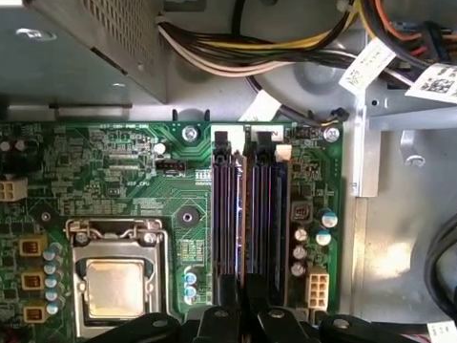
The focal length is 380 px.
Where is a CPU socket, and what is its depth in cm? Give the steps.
Pixel: (119, 253)
Edge pixels: (74, 279), (165, 270)
Apparent size = √((165 − 74)² + (279 − 270)²) = 91 px
Physical size ≈ 4.8 cm
Depth = focal length × physical size ÷ apparent size = 380 × 4.8 ÷ 91 = 20.0 cm
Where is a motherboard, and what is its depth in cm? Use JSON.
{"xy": [53, 233], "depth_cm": 19.9}
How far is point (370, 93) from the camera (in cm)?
19.6
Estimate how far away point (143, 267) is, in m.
0.20
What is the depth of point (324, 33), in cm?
18.5
